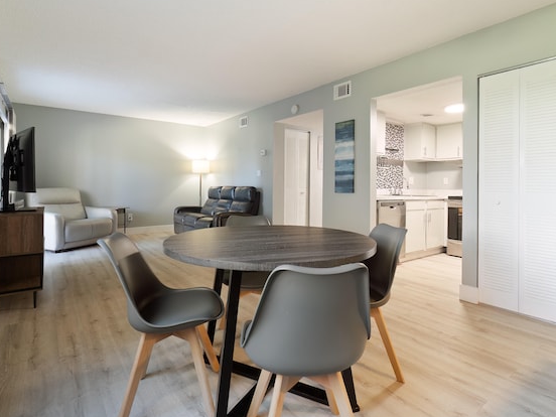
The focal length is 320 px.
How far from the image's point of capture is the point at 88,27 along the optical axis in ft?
9.17

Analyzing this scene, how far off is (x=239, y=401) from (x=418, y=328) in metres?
1.41

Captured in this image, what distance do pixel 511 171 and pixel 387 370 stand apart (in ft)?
6.25

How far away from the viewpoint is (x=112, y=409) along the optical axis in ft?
4.63

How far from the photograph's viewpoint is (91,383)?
63.5 inches

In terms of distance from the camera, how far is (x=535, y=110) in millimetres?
2385

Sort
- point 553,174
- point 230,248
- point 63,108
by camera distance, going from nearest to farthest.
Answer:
1. point 230,248
2. point 553,174
3. point 63,108

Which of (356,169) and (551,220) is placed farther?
(356,169)

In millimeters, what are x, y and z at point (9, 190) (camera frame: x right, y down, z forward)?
(-2430, -160, 2947)

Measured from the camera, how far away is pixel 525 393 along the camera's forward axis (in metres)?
1.53

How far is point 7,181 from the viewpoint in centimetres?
272

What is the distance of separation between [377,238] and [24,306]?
9.34 ft

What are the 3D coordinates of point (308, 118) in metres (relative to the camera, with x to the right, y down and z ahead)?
(0.48, -1.40, 4.97)

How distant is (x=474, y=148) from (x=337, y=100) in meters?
1.81

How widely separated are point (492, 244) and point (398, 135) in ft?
9.94

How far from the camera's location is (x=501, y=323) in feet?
7.68

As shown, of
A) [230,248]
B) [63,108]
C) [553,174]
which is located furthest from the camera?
[63,108]

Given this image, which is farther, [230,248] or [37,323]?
[37,323]

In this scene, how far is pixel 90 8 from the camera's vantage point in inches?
98.1

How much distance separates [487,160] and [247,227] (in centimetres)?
210

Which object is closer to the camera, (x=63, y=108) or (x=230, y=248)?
(x=230, y=248)

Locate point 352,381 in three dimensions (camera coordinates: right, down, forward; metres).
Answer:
(0.33, 0.77, 1.42)

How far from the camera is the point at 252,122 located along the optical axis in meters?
5.76
